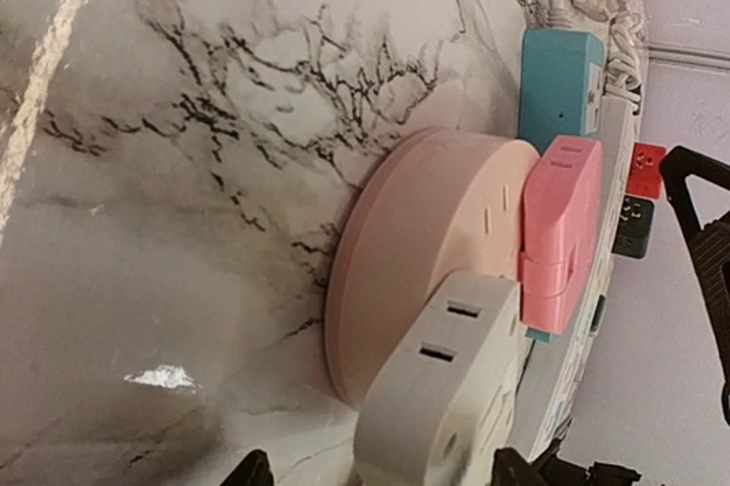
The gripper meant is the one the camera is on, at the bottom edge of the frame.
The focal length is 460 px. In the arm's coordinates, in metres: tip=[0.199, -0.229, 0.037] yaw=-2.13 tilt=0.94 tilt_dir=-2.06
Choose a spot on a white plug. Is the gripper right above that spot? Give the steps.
White plug: pixel (434, 421)
Where the gripper would land: (383, 472)
Offset right in the picture: about 0.000 m
Offset up in the picture: about 0.025 m
Picture right, in the arm's axes = (cos(yaw), sin(yaw)) = (cos(-2.13), sin(-2.13)) = (-0.531, -0.848)
Picture up, in the arm's axes = (-sin(yaw), cos(yaw)) = (0.848, -0.531)
Move = offset right * picture right + offset up * picture up = 0.000 * (-0.531, -0.848) + 0.025 * (0.848, -0.531) = (0.021, -0.013) m
Target = tip + move = (0.199, -0.229) + (0.021, -0.013) = (0.220, -0.242) m
Distance to move = sqrt(0.021^2 + (-0.013)^2) = 0.025 m
Lined up (within 0.02 m)? 0.025 >= 0.02, so no
